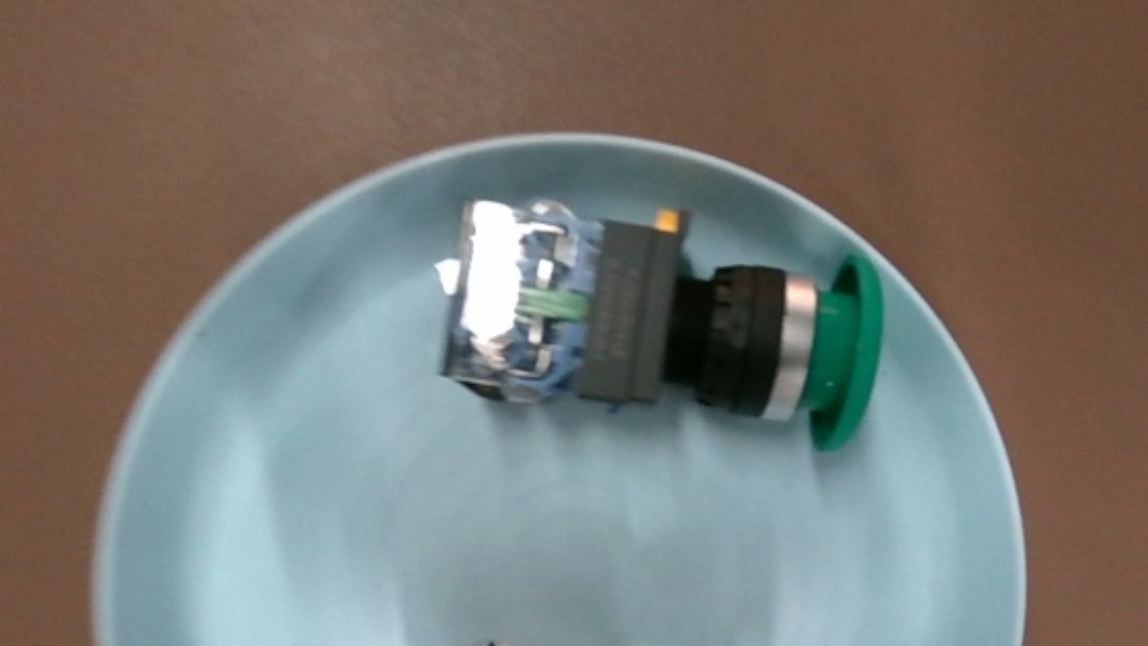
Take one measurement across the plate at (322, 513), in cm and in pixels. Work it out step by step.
Real size ≈ 17.8 cm
Edges: (107, 495), (1011, 480)
Apparent size = sqrt((1011 - 107)^2 + (495 - 480)^2) = 904 px
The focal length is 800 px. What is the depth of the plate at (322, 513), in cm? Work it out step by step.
Depth = focal length * real size / apparent size = 800 * 17.8 / 904 = 15.8 cm
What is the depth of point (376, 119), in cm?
17.0
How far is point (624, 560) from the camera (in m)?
0.175
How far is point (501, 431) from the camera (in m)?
0.172
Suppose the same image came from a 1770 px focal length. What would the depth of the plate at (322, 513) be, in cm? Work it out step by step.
Depth = focal length * real size / apparent size = 1770 * 17.8 / 904 = 34.9 cm
